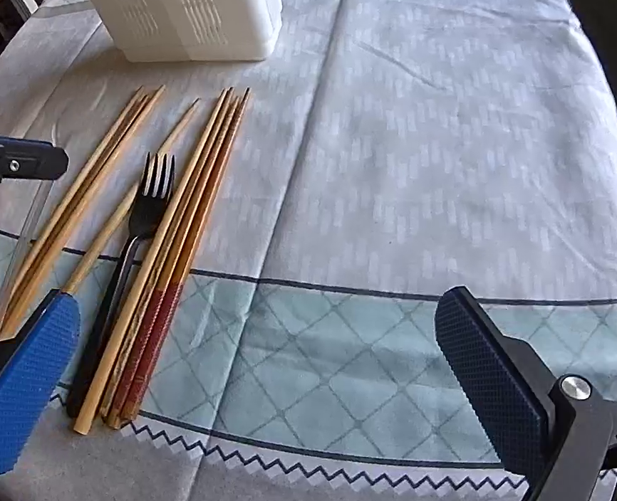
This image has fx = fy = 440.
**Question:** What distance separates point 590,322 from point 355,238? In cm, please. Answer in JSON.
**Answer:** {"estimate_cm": 14.1}

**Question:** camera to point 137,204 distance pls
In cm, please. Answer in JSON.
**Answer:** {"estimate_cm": 25.9}

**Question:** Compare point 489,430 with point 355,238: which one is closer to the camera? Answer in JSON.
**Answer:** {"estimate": "point 489,430"}

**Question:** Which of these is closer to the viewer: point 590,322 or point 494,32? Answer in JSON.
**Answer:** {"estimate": "point 590,322"}

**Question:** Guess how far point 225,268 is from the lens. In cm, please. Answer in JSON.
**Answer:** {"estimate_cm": 23.8}

